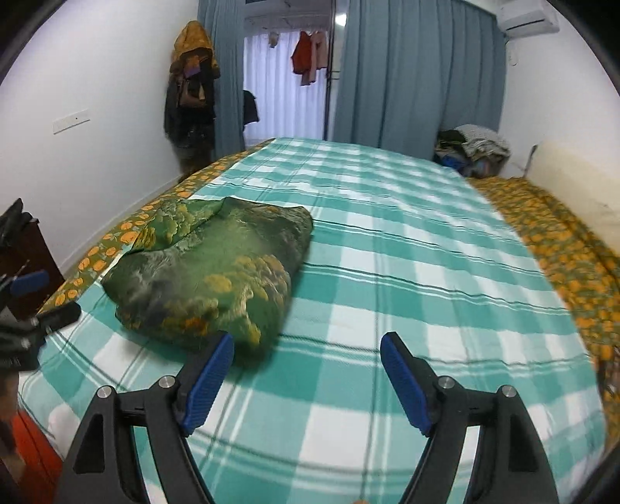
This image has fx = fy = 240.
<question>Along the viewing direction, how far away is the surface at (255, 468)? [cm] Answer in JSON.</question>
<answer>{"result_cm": 18.5}</answer>
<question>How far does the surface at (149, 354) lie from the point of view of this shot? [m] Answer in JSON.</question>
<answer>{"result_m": 0.285}</answer>
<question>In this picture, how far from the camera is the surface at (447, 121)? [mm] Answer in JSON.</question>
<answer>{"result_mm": 1809}</answer>
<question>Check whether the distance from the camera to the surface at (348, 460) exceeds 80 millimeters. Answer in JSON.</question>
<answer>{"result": true}</answer>
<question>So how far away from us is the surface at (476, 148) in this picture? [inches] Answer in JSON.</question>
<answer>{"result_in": 64.2}</answer>
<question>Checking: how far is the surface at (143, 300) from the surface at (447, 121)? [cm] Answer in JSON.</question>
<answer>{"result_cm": 278.9}</answer>
